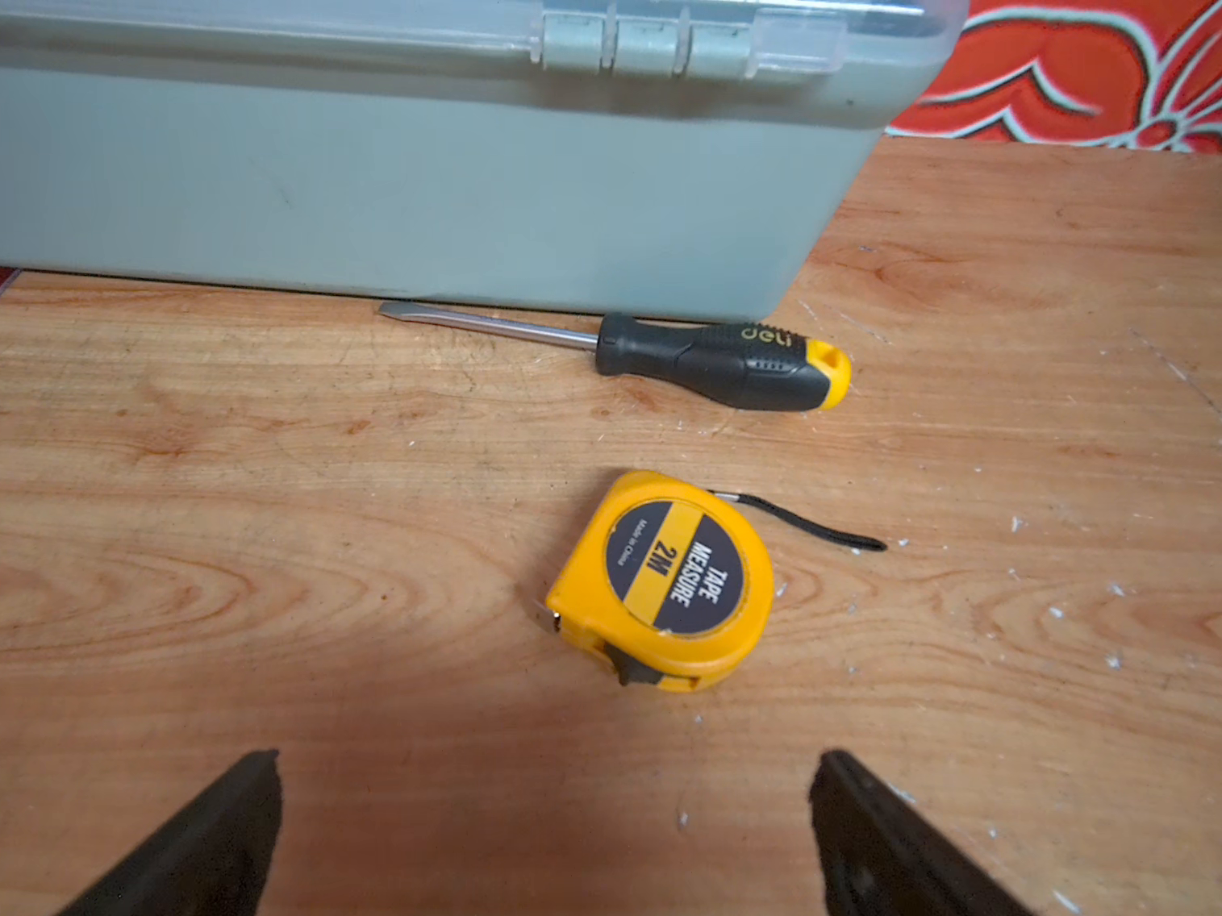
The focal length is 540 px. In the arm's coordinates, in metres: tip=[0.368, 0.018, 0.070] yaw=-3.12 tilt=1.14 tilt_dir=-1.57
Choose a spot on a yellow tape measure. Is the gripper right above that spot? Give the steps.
Yellow tape measure: pixel (661, 593)
Where the gripper would land: (528, 824)
Error right in the image ≈ 0.037 m
Error up in the image ≈ 0.050 m
Image right, in the arm's axes = (cos(yaw), sin(yaw)) = (cos(-3.12), sin(-3.12)) = (-1.000, -0.022)
Image up, in the arm's axes = (-sin(yaw), cos(yaw)) = (0.022, -1.000)
Move = error right · image right + error up · image up = 0.037 · (-1.000, -0.022) + 0.050 · (0.022, -1.000) = (-0.036, -0.051) m
Goal = tip + move = (0.368, 0.018) + (-0.036, -0.051) = (0.332, -0.033) m
Distance to move = √((-0.036)² + (-0.051)²) = 0.062 m
Lined up (within 0.02 m)? 0.062 ≥ 0.02, so no
